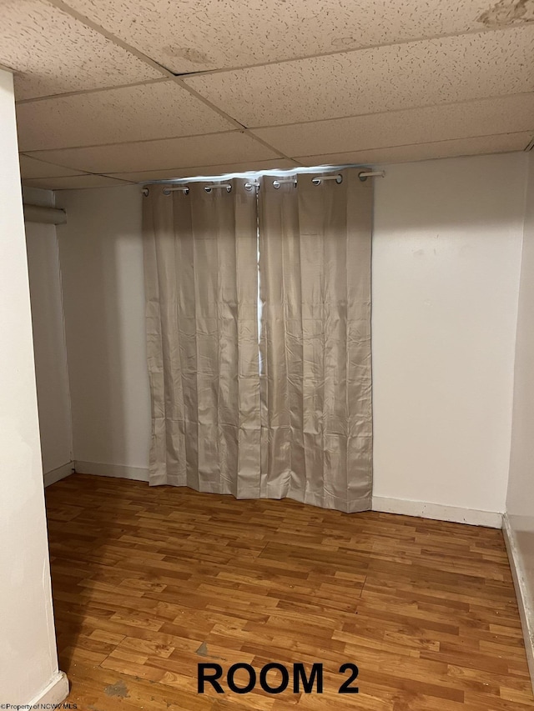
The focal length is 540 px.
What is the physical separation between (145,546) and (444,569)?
5.41 ft

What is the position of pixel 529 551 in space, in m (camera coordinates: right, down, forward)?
(1.17, 0.87, 2.40)

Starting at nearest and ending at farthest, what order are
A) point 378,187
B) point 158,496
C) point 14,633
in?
point 14,633, point 378,187, point 158,496

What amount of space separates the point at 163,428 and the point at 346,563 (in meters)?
1.67

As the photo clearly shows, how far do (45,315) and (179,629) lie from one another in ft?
8.34

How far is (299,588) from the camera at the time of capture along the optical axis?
8.77ft

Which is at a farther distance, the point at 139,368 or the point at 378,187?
the point at 139,368

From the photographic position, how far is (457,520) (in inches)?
131

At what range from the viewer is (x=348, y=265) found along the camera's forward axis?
10.8 feet

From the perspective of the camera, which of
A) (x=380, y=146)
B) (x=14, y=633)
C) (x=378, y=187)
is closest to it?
(x=14, y=633)

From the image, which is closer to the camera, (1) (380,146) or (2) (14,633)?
(2) (14,633)

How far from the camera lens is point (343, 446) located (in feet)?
11.4

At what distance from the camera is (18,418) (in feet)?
5.62

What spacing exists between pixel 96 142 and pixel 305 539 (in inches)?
93.6

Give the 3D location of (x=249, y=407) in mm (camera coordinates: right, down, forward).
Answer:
(-115, 349, 3646)

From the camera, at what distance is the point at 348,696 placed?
78.2 inches

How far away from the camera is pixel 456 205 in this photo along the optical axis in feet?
10.2

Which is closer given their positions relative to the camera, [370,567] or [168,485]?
[370,567]

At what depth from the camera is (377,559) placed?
2918 mm

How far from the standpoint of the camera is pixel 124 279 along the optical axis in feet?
12.9

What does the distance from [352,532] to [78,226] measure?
2.87m

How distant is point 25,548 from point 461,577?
2.09 m

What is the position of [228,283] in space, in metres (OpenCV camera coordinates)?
(-0.26, -0.48, 3.59)
